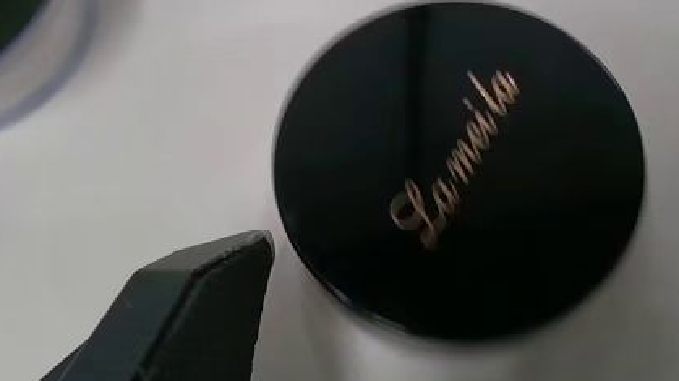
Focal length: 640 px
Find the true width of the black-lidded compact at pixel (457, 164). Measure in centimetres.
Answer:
5.4
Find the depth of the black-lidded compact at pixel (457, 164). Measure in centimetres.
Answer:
9.3
